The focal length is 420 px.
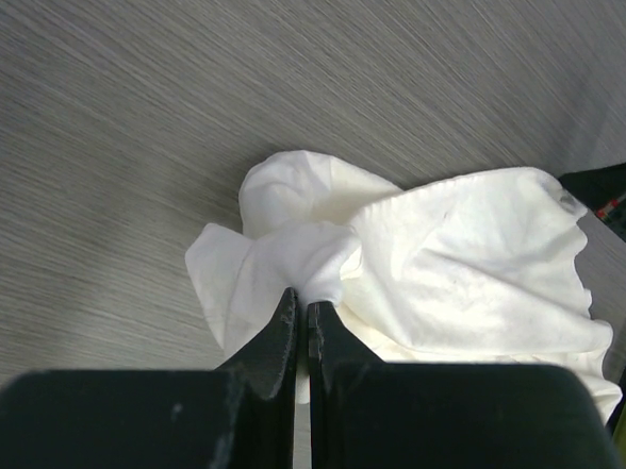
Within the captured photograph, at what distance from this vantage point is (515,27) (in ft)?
1.36

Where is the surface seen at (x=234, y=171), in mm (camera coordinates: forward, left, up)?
(301, 56, 45)

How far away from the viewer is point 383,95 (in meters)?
0.35

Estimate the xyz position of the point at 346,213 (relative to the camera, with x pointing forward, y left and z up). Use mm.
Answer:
(334, -27, 17)

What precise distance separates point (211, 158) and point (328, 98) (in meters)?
0.10

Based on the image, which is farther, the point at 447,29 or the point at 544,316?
the point at 544,316

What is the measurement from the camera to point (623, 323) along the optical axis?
1.962ft

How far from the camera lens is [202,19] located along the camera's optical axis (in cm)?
27.7

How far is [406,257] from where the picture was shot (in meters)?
0.36

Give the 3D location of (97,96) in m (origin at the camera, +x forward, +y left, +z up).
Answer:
(0.254, 0.131, 0.084)

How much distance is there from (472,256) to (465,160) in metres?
0.10

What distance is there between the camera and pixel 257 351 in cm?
8.7

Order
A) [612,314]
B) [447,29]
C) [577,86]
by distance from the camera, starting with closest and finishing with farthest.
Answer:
[447,29]
[577,86]
[612,314]

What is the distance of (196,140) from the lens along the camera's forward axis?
285mm

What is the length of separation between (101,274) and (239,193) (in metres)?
0.11

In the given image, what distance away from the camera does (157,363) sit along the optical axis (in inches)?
11.50

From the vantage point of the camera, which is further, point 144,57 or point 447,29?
point 447,29

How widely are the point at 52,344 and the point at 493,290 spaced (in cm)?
37.3

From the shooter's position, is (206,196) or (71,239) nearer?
(71,239)

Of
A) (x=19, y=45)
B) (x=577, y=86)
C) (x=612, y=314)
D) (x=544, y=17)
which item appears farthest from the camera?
(x=612, y=314)

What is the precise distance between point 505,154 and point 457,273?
0.14m

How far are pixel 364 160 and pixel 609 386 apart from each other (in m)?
0.46

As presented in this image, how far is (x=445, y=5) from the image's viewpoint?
36.9cm
